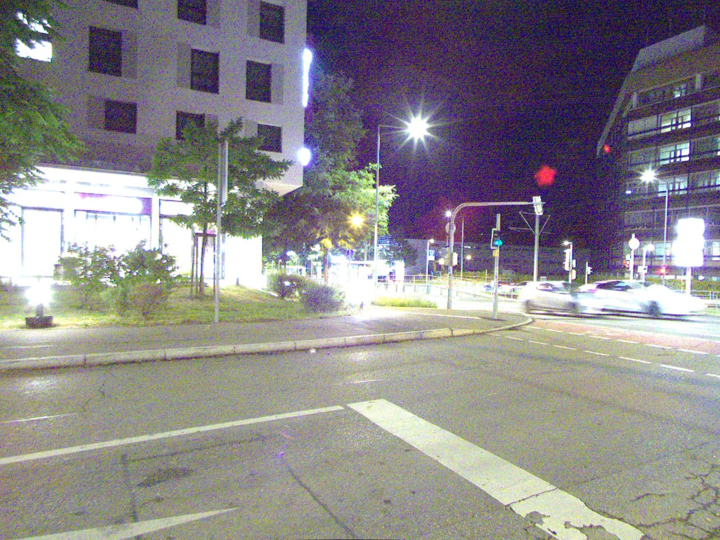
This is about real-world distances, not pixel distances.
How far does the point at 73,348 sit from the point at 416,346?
5.62m

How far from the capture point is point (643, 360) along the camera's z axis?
25.4 ft

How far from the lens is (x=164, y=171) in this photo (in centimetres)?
1455

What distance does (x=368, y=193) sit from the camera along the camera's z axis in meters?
32.9

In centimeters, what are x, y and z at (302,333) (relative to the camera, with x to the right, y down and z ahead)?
(-113, 118, 857)

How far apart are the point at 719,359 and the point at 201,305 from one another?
459 inches

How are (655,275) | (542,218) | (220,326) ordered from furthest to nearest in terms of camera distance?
(655,275)
(542,218)
(220,326)

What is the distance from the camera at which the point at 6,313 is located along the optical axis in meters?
8.75

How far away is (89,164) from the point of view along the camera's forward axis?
51.7ft

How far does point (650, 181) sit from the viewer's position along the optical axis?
56268 mm

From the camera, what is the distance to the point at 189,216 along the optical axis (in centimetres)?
1314

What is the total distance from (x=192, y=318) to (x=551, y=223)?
105ft

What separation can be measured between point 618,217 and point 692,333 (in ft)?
181

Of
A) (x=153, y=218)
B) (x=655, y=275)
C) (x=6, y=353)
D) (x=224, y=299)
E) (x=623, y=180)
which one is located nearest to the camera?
(x=6, y=353)

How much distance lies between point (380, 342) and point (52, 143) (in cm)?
735

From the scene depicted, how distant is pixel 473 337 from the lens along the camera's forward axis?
9.81m

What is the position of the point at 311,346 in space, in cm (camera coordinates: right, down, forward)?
(-90, 136, 813)

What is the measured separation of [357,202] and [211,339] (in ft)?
74.7

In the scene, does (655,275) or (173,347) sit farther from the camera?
(655,275)

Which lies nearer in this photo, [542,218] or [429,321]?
[429,321]

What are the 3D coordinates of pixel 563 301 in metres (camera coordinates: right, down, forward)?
(8.53, 1.26, 18.74)

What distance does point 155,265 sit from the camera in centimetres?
1111

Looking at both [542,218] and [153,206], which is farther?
[542,218]
